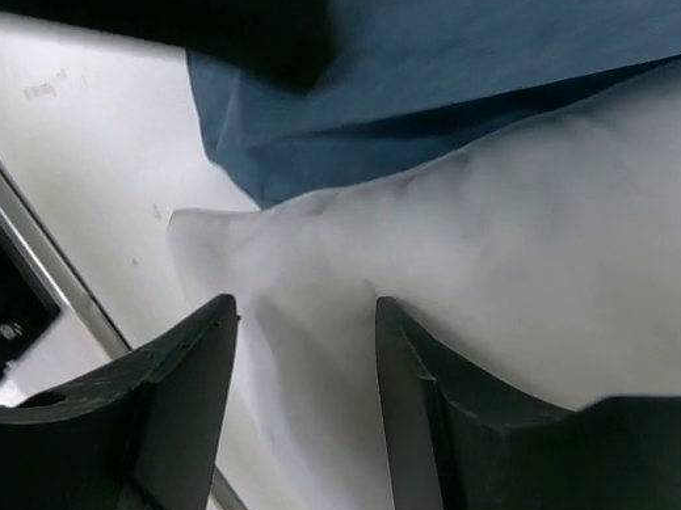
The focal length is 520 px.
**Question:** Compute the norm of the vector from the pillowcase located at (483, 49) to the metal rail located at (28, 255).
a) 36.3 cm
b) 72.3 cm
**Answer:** a

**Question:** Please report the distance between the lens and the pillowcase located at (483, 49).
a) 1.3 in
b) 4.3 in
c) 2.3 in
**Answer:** b

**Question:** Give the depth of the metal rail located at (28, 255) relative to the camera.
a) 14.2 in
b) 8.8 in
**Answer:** a

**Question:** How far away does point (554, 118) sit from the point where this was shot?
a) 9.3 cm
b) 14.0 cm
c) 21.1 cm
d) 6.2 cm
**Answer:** b

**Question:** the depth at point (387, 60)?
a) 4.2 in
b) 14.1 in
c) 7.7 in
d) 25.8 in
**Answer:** a

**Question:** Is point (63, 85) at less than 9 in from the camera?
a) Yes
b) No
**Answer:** b

